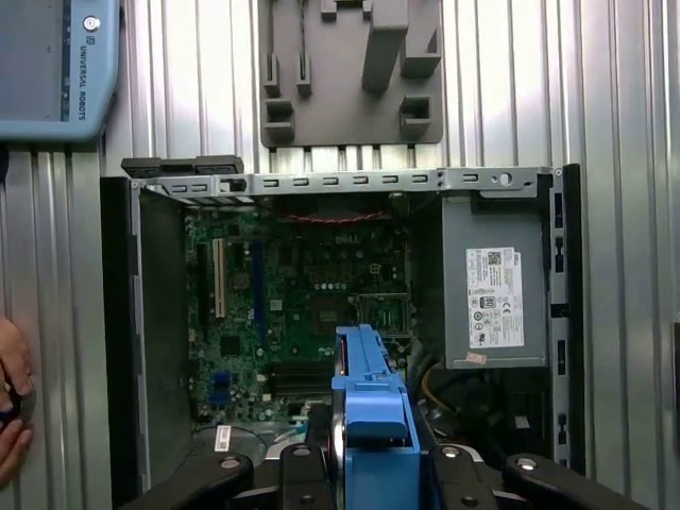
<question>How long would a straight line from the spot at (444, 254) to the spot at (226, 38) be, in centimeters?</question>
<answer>36.6 centimeters.</answer>
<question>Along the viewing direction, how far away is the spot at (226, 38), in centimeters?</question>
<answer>48.4 centimeters.</answer>
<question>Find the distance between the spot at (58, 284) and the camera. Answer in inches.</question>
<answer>19.2 inches.</answer>
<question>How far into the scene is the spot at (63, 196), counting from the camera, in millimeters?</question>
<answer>485 millimeters.</answer>
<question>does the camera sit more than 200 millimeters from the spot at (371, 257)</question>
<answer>Yes.</answer>
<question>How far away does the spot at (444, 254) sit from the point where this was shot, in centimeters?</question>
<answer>32.7 centimeters.</answer>
